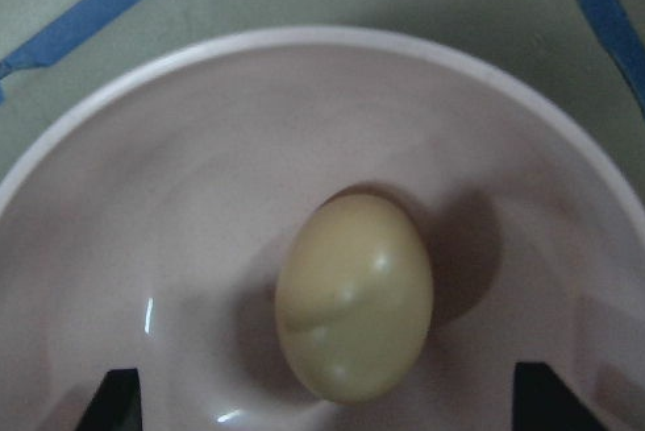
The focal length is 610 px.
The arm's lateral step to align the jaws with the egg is 8 mm to the right.
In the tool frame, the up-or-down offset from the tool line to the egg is 26 mm up.
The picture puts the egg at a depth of 159 mm.
